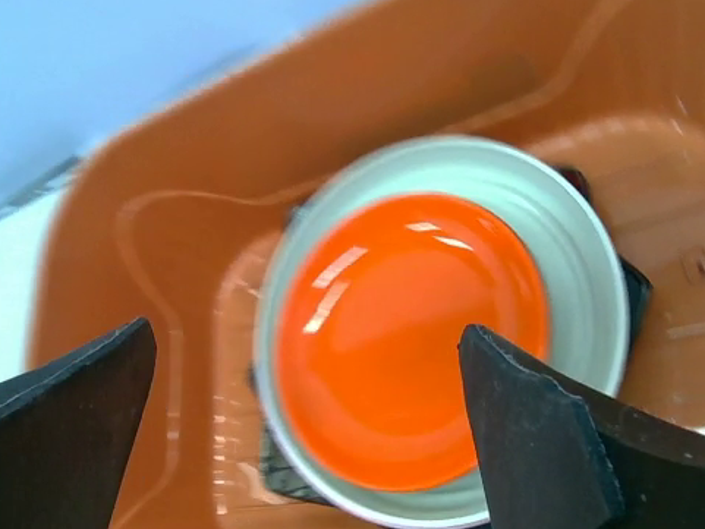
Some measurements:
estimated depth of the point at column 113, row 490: 120 millimetres
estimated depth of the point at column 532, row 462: 103 millimetres
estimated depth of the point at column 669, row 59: 284 millimetres
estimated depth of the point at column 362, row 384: 295 millimetres
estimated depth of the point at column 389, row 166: 329 millimetres
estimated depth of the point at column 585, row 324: 261 millimetres
